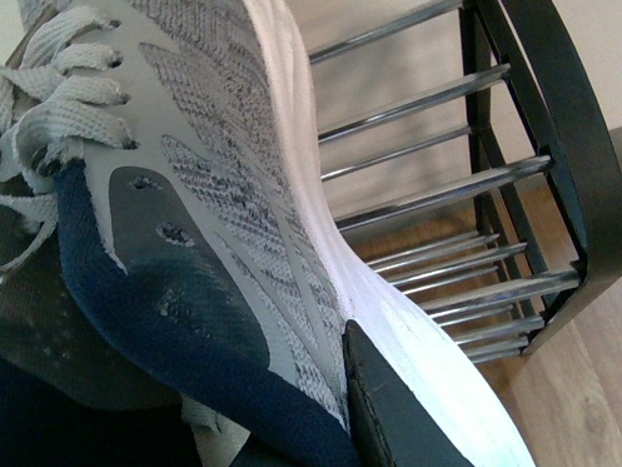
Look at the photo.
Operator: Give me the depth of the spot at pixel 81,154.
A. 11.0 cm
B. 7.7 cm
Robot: B
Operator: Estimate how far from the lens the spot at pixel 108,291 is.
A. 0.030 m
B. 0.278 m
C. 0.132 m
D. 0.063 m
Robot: D
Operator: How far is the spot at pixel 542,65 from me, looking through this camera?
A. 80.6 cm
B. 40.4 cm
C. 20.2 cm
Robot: C
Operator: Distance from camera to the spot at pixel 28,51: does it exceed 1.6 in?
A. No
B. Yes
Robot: B
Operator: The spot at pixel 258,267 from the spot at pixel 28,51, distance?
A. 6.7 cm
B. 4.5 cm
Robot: A
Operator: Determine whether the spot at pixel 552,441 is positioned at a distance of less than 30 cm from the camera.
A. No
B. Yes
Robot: A
